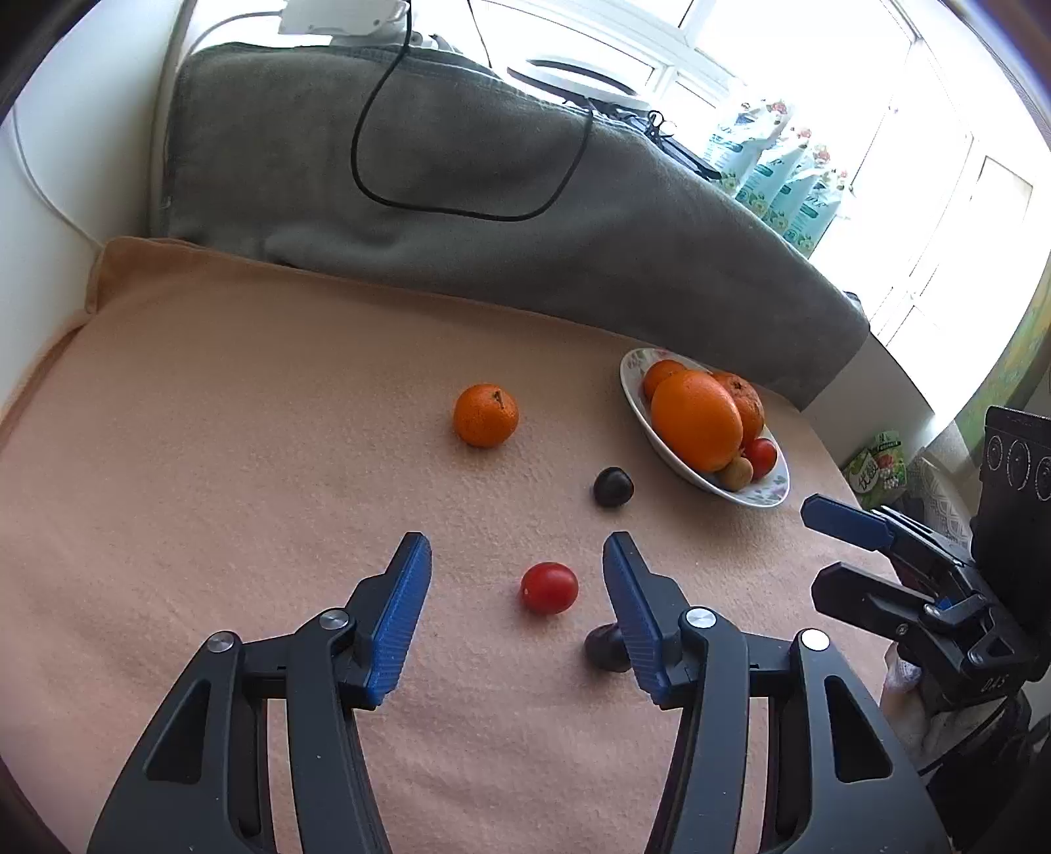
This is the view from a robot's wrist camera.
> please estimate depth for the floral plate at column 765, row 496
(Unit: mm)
The floral plate at column 765, row 496 sits about 266 mm away.
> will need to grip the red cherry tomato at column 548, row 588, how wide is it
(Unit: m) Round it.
Somewhere near 0.03 m.
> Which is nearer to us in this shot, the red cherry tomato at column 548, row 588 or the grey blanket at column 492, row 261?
The red cherry tomato is in front.
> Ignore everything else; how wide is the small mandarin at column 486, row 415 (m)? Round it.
0.04 m wide.
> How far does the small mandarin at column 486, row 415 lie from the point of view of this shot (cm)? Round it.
That's 22 cm.
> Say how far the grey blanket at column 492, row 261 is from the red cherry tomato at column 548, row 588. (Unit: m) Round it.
About 0.23 m, straight-line.
